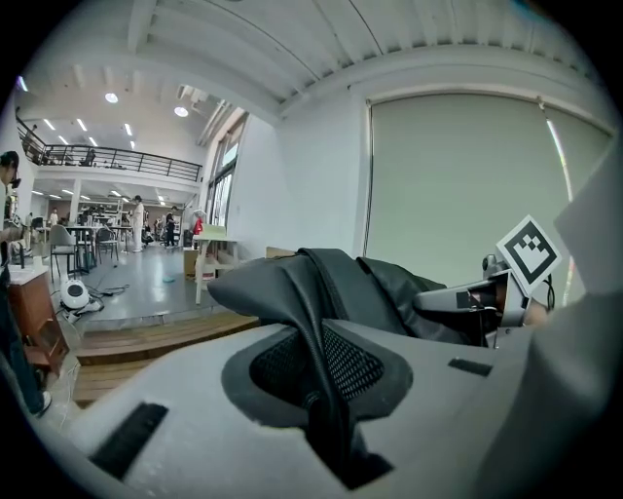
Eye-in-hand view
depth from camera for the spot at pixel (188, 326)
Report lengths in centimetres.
Approx. 102.9 centimetres.
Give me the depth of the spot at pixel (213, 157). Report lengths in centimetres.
Approx. 439.4 centimetres.
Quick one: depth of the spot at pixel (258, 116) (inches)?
Approx. 55.8 inches.
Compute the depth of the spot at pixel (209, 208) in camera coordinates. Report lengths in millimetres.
Approx. 4240 millimetres.
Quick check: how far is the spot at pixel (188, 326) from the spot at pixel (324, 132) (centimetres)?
Approx. 222.7 centimetres.
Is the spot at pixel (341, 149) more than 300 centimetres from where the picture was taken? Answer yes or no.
No.
